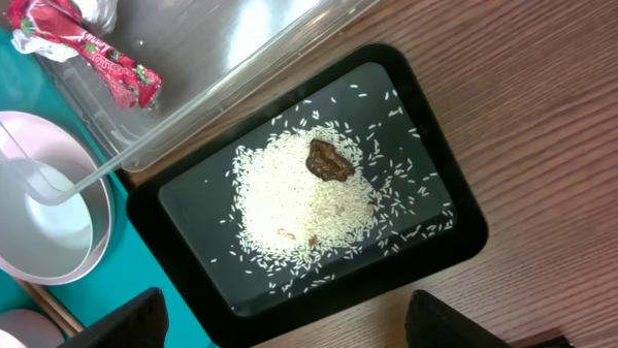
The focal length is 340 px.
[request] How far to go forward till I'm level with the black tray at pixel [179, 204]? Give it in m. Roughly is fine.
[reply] 0.23m
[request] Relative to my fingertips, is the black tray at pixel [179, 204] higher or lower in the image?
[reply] higher
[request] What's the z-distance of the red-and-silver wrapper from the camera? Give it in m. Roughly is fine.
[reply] 0.26m
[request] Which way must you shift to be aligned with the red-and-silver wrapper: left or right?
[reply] left
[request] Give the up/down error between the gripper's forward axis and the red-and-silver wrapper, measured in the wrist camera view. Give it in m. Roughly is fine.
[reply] up: 0.08m
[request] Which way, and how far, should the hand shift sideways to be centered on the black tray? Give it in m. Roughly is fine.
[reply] left: 0.11m
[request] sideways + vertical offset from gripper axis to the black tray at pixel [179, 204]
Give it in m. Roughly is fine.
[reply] left: 0.11m; down: 0.09m
